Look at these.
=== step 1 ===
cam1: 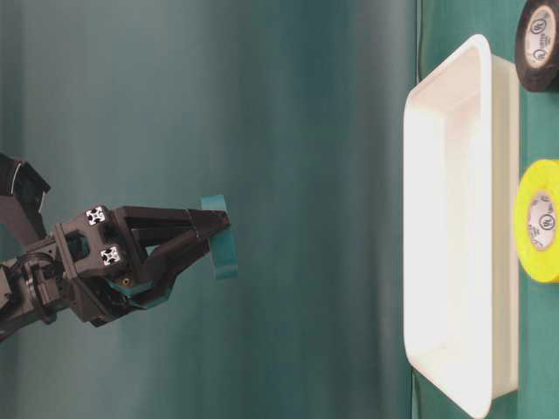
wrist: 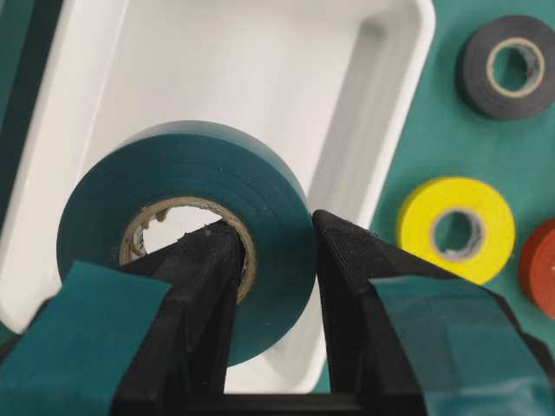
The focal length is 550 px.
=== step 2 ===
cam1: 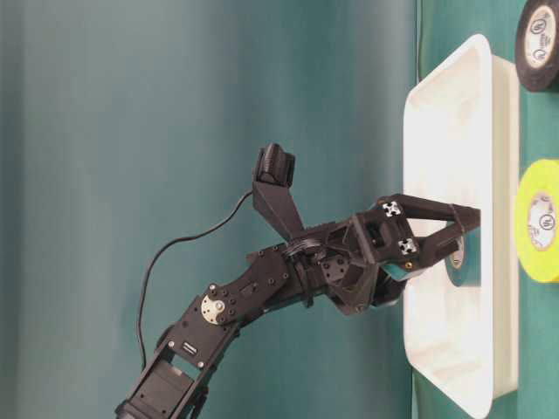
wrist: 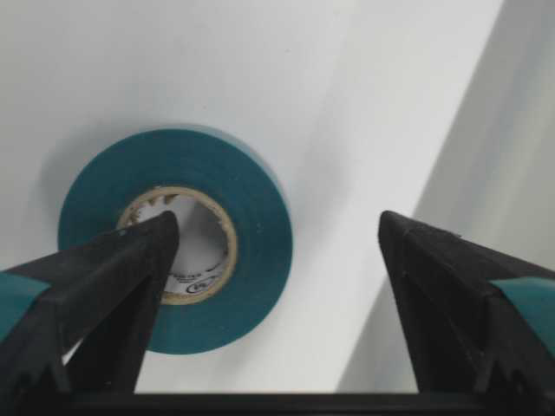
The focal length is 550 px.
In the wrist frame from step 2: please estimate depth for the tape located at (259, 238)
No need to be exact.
17 centimeters

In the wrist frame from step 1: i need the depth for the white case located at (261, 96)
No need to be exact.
38 centimeters

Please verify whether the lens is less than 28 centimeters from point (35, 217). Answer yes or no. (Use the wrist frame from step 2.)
yes

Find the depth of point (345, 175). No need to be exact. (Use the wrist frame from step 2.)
18 centimeters

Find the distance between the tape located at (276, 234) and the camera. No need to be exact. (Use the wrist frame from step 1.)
15 centimeters

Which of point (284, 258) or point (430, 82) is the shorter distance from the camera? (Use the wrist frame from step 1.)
point (284, 258)

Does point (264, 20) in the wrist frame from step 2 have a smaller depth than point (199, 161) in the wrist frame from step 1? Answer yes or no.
no

